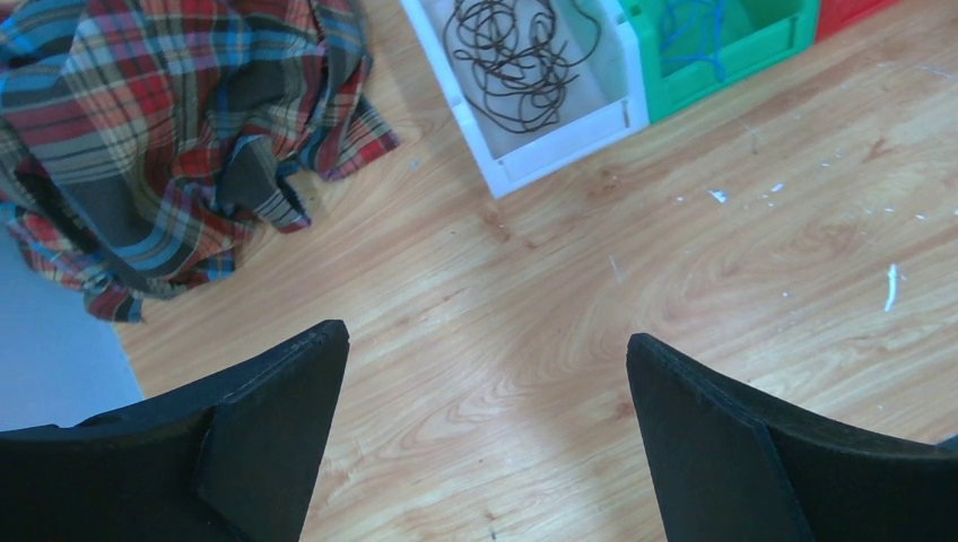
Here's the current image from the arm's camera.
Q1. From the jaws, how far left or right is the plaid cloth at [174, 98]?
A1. 7.3 in to the left

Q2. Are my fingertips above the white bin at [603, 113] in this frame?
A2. no

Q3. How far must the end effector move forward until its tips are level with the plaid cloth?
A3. 7.0 in

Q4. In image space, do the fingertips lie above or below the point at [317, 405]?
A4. above

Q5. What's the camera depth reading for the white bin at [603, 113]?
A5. 12.9 in

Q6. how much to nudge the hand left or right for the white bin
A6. 2.9 in to the right

